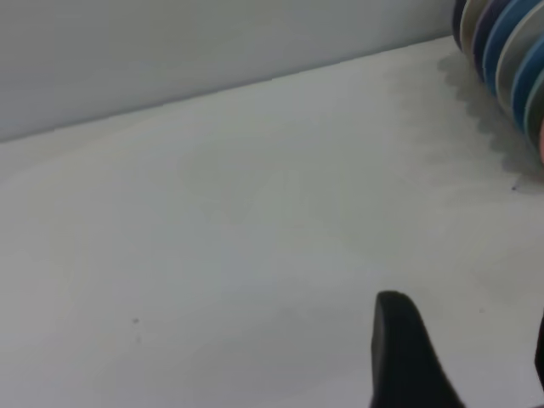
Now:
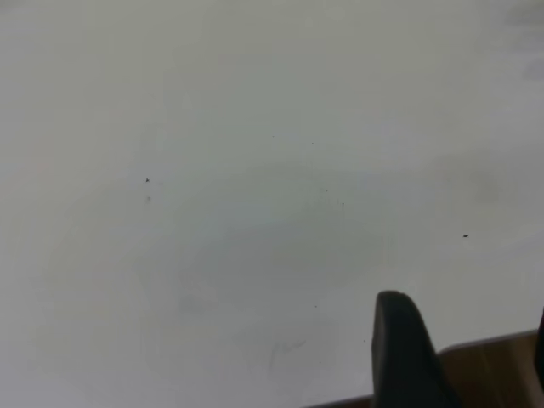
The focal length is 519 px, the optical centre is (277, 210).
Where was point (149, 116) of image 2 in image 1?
[131, 258]
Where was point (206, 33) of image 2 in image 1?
[179, 184]
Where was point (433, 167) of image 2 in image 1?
[378, 281]
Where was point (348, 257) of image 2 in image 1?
[312, 369]
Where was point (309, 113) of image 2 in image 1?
[270, 243]
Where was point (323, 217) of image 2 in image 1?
[288, 333]
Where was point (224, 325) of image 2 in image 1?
out of view
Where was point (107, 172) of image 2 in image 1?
[95, 311]
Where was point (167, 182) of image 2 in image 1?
[149, 315]
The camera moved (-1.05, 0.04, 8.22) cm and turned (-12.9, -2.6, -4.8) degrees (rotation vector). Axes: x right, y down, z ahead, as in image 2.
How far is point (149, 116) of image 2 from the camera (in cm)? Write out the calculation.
Same point in image 1: (131, 258)
Lens distortion: small
Corrected for the turn = (131, 258) rotated by (12.9, 2.6, 4.8) degrees = (157, 129)
Shift in y = 129 - 116 = 13 px
Pixels from centre = 129 - 210 = -81 px
Depth = (focal length * move down - pixels from centre * move ahead) / shift = (519 * 0.04 - (-81) * 8.22) / 13 = (20.76 - (-665.82)) / 13 = 686.58 / 13 = 52.8 cm
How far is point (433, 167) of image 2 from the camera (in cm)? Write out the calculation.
Same point in image 1: (378, 281)
Lens distortion: small
Corrected for the turn = (378, 281) rotated by (12.9, 2.6, 4.8) degrees = (401, 173)
Shift in x = 401 - 433 = -32 px
Pixels from centre = 401 - 277 = 124 px
Depth = (focal length * move right - pixels from centre * move ahead) / shift = (519 * (-1.05) - 124 * 8.22) / (-32) = (-544.95 - 1019.28) / (-32) = -1564.23 / (-32) = 48.9 cm
